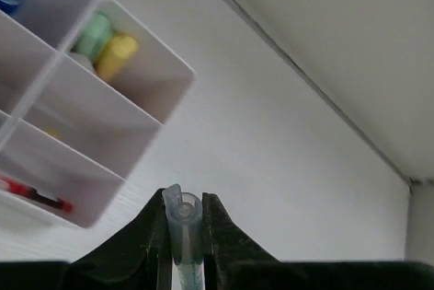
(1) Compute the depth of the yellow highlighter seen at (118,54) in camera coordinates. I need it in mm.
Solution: Its depth is about 277 mm.
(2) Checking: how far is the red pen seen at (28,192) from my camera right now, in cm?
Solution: The red pen seen at (28,192) sits about 27.8 cm away.
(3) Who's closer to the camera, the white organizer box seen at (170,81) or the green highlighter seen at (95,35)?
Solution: The green highlighter is closer to the camera.
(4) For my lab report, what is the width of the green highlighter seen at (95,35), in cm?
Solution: Probably around 1.9 cm.
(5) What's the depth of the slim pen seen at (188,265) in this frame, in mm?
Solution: Roughly 126 mm.
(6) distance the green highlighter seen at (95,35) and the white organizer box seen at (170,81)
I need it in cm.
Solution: Roughly 7.5 cm.
